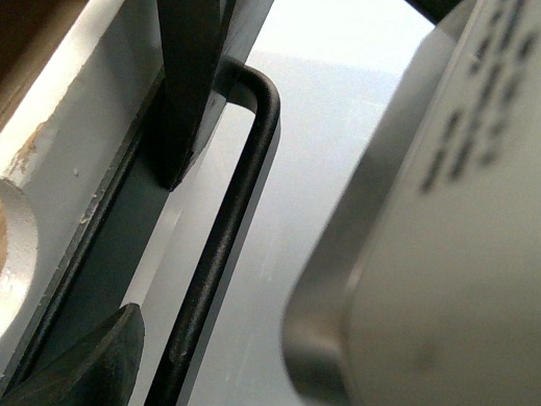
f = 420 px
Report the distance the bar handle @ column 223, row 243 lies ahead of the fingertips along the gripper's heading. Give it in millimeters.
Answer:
7 millimeters
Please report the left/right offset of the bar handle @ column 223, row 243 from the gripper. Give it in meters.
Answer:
Left 0.019 meters
